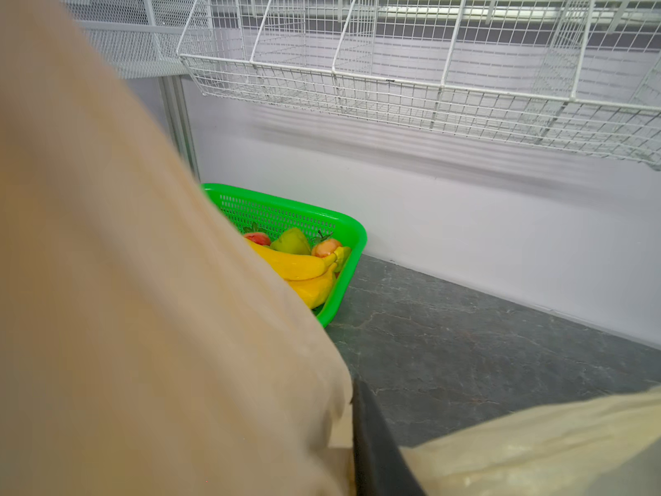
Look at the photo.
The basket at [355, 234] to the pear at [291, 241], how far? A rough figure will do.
108 millimeters.
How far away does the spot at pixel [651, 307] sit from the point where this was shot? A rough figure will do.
443 millimeters.
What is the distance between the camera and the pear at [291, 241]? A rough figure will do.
467 millimeters.
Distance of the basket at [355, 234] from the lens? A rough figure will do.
457 millimeters.
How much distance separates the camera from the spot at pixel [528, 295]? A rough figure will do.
507 millimeters.
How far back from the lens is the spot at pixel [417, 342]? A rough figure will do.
413 millimeters.
